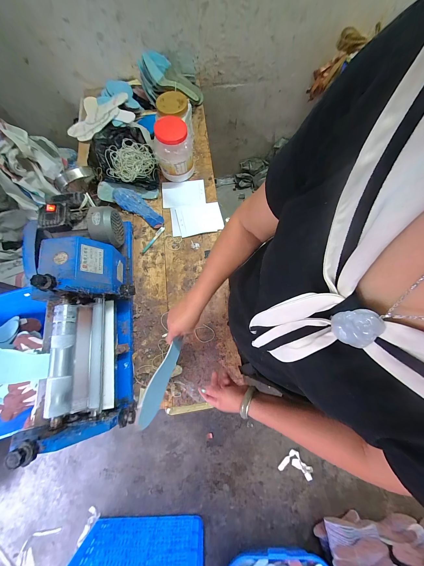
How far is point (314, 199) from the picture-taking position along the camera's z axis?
0.191m

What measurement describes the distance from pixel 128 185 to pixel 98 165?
14.8cm

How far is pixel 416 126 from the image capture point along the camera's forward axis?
0.133 meters

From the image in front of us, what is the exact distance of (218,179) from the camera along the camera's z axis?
5.438ft

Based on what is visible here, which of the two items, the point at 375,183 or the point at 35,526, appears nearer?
the point at 375,183

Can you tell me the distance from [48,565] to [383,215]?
200.7cm

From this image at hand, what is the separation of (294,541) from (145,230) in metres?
1.701

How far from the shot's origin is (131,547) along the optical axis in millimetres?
939

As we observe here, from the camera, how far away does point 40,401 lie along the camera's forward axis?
52.7cm

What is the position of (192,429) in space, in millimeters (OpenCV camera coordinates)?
(-117, 872, 1205)

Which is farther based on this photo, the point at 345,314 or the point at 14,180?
the point at 14,180

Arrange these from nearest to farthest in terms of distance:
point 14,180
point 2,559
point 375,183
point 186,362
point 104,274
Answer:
point 375,183 < point 104,274 < point 186,362 < point 14,180 < point 2,559

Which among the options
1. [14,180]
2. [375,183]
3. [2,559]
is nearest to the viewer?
[375,183]

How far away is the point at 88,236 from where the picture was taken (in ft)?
2.086

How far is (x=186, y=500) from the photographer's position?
1111 millimetres

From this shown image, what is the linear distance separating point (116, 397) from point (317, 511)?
1308 mm

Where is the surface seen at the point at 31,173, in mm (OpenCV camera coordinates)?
(-867, -526, 972)

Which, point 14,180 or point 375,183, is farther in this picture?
point 14,180

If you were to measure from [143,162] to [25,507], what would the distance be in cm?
190.9

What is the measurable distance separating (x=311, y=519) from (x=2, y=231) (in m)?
2.360

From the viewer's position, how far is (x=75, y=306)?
1.827 ft

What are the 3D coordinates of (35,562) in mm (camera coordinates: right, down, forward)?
(-918, 1453, 1054)

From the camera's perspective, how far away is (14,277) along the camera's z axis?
45.27 inches
